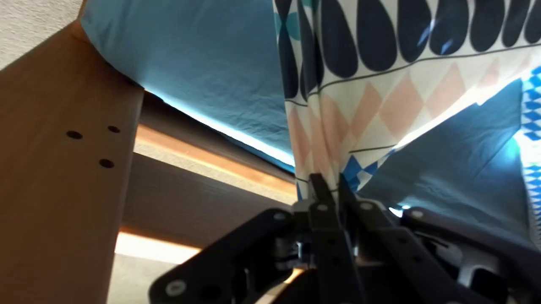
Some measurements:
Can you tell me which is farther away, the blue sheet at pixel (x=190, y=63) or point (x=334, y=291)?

blue sheet at pixel (x=190, y=63)

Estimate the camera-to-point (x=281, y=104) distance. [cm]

43.7

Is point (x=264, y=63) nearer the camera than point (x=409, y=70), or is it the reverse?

point (x=409, y=70)

